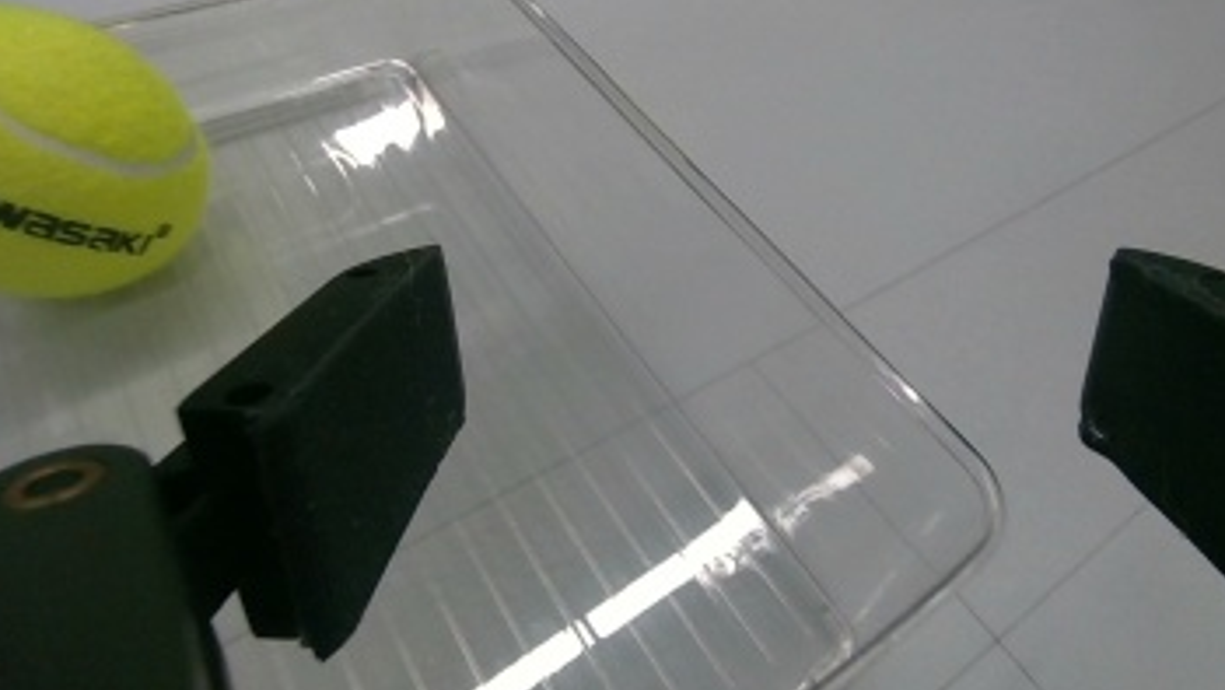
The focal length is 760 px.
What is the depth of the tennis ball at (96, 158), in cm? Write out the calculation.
Physical size ≈ 6.0 cm
Endpoints: (96, 29), (96, 292)
Size in the image = 292 - 29 = 263 px
Distance = focal length * physical size / size in the image = 760 * 6.0 / 263 = 17.3 cm
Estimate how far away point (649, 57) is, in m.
0.29
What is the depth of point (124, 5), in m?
0.28
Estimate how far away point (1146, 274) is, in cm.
8.7
